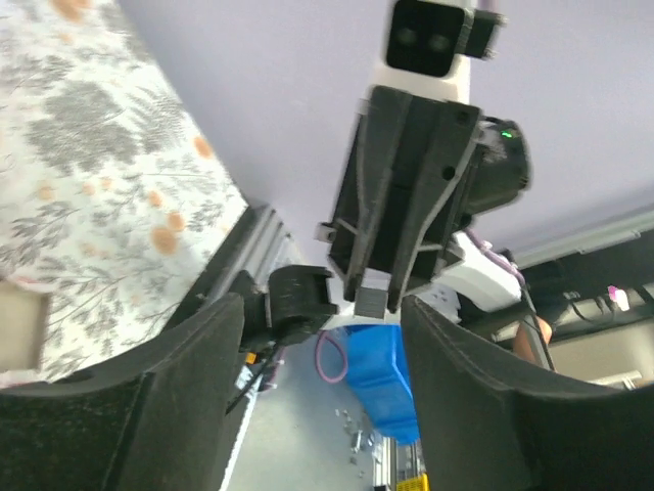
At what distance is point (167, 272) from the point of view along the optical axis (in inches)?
18.58

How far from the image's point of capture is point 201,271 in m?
0.535

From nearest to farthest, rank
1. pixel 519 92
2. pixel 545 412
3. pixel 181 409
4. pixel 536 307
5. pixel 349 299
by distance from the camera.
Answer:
pixel 545 412, pixel 181 409, pixel 349 299, pixel 519 92, pixel 536 307

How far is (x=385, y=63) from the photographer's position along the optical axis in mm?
234

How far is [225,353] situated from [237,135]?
0.657m

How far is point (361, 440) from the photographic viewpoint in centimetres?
77.2

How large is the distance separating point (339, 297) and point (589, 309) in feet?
2.424

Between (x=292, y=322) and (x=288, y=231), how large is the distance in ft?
1.251

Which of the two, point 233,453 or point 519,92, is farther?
point 519,92

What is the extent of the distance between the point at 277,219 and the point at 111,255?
413mm

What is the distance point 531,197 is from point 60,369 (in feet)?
2.398

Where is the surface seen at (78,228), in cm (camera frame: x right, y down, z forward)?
(-24.5, -2.2, 38.4)

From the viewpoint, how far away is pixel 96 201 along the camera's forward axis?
1.363 ft

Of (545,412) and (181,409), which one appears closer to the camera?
(545,412)

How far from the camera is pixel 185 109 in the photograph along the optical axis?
0.634m

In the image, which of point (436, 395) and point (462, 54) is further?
point (462, 54)

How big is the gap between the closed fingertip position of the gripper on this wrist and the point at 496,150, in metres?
0.205

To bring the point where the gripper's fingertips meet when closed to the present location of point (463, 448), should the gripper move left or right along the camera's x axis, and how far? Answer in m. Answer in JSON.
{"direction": "right", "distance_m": 0.032}

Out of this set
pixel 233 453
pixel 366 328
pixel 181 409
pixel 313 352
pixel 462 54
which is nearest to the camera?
pixel 181 409

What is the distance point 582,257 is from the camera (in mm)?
899

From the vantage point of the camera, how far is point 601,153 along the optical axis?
665 mm

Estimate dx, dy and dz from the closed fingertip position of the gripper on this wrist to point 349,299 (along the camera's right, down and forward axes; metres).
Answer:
(0.012, 0.002, 0.018)

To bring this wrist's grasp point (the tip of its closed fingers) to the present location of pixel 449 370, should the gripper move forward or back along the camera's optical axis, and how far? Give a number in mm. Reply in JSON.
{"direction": "back", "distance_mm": 58}

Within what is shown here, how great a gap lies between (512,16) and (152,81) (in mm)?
533

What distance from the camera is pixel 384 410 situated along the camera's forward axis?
33.17 inches

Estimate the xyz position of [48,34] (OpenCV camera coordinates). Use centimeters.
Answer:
(-31.1, -24.0, 43.6)

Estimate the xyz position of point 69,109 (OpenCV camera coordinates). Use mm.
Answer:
(-282, -153, 426)
